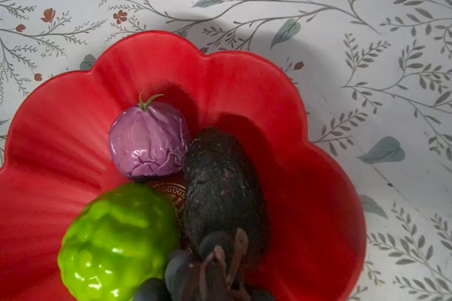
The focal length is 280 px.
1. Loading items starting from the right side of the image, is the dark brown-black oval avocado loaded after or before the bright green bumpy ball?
Before
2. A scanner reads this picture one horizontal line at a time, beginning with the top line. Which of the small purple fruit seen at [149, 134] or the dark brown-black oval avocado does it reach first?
The small purple fruit
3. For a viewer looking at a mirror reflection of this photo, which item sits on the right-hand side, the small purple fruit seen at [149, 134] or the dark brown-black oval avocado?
The small purple fruit
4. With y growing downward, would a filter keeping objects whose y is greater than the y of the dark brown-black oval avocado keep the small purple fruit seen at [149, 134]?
No
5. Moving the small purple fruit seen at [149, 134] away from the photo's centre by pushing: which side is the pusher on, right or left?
Right
